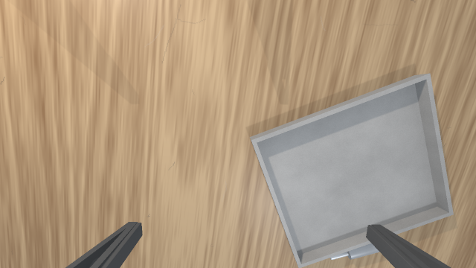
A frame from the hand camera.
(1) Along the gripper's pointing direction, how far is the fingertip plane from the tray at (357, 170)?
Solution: Roughly 8.3 cm
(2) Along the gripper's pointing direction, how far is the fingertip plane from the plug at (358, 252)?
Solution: Roughly 7.6 cm
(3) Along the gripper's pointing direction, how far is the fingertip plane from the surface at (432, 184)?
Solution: Roughly 8.5 cm
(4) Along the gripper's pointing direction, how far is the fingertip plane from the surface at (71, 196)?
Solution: Roughly 7.9 cm
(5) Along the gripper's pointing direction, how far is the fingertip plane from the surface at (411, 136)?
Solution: Roughly 8.4 cm
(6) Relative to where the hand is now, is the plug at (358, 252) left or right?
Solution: Right
